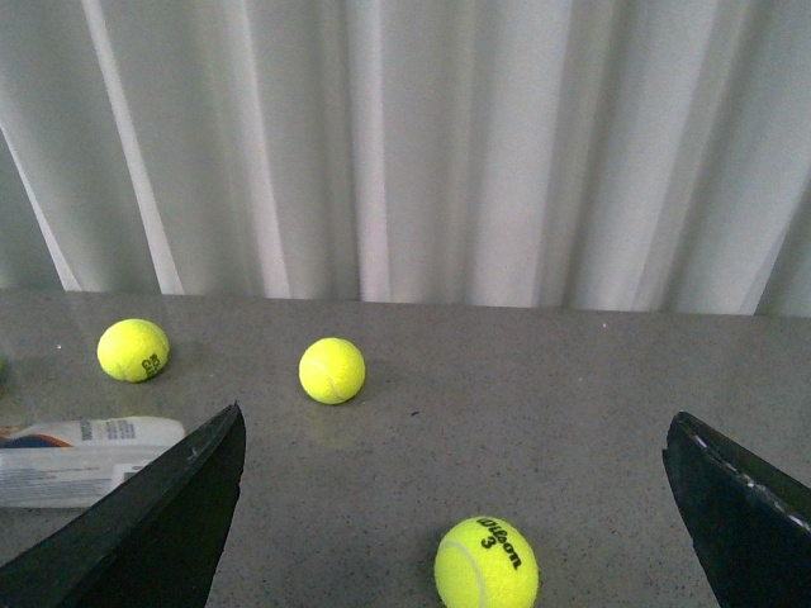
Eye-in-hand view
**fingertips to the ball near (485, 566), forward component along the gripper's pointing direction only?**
11.0 centimetres

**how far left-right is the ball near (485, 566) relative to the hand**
4.0 centimetres right

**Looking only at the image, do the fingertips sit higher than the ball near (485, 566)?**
yes

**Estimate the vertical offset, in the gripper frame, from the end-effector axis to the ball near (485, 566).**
21.8 centimetres down

